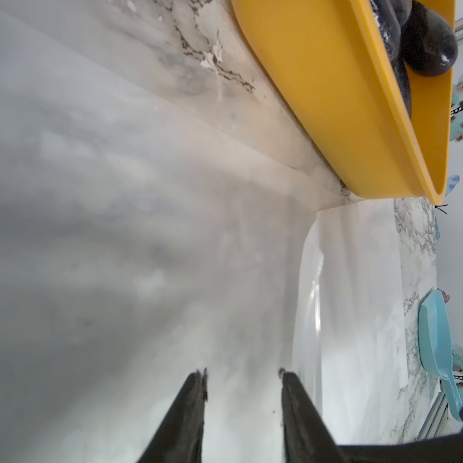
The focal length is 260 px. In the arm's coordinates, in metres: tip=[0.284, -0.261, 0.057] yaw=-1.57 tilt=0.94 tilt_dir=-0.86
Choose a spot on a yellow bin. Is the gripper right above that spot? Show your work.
Yellow bin: pixel (313, 41)
Spot straight below the gripper: (176, 354)
Gap right in the image ≈ 0.047 m
Gap up in the image ≈ 0.147 m
Image right, in the arm's axes = (cos(yaw), sin(yaw)) = (cos(-1.57), sin(-1.57)) = (0.001, -1.000)
Image up, in the arm's axes = (-sin(yaw), cos(yaw)) = (1.000, 0.001)
Move = gap right × image right + gap up × image up = 0.047 × (0.001, -1.000) + 0.147 × (1.000, 0.001) = (0.147, -0.047) m
Goal = tip + move = (0.284, -0.261) + (0.147, -0.047) = (0.431, -0.308) m
Distance to move = √(0.147² + (-0.047)²) = 0.154 m
Lined up (within 0.02 m)? 0.154 ≥ 0.02, so no
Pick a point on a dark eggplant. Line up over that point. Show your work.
Dark eggplant: pixel (429, 39)
Spot straight below the gripper: (176, 354)
Gap right in the image ≈ 0.239 m
Gap up in the image ≈ 0.248 m
Image right, in the arm's axes = (cos(yaw), sin(yaw)) = (cos(-1.57), sin(-1.57)) = (0.001, -1.000)
Image up, in the arm's axes = (-sin(yaw), cos(yaw)) = (1.000, 0.001)
Move = gap right × image right + gap up × image up = 0.239 × (0.001, -1.000) + 0.248 × (1.000, 0.001) = (0.248, -0.239) m
Goal = tip + move = (0.284, -0.261) + (0.248, -0.239) = (0.532, -0.500) m
Distance to move = √(0.248² + (-0.239)²) = 0.344 m
Lined up to begin with (within 0.02 m)? 0.344 ≥ 0.02, so no
